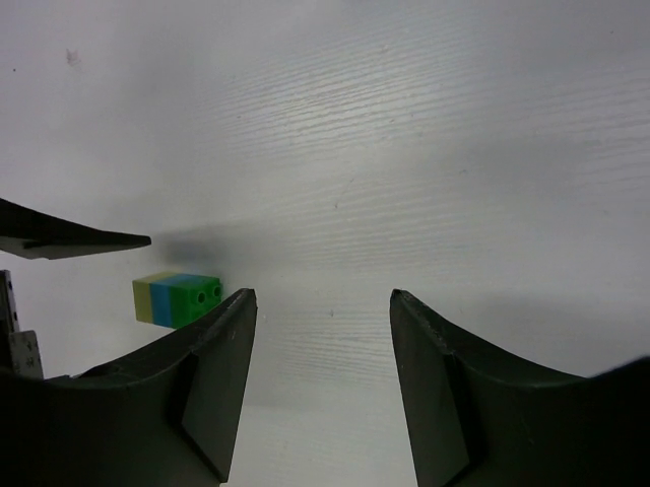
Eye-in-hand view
10cm forward along the gripper axis — would that still leave it short of the yellow-green brick located at (x=140, y=284)?
A. Yes
B. No
B

10cm forward along the gripper axis — would that still leave it short of the green brick located at (x=195, y=296)?
A. No
B. Yes
A

Before grasping the yellow-green brick located at (x=140, y=284), should you move the gripper right?
A. No
B. Yes
A

